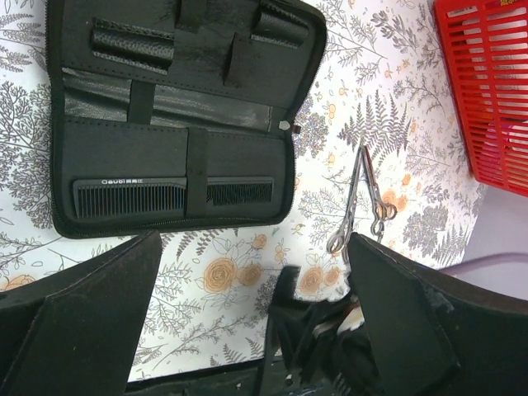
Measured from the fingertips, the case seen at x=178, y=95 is 164 mm away.
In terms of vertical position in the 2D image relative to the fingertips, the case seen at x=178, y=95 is further up.
